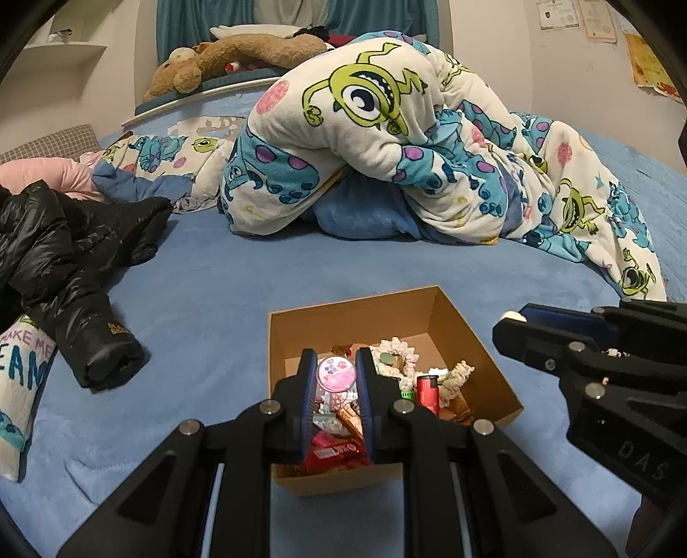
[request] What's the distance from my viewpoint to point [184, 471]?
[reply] 1.8 in
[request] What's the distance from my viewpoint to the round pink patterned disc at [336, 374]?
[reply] 4.5 in
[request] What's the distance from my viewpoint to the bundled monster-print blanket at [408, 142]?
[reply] 17.6 in
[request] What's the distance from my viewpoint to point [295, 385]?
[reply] 3.7 in
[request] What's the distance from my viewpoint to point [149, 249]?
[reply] 22.4 in
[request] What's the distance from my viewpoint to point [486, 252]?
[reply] 20.2 in
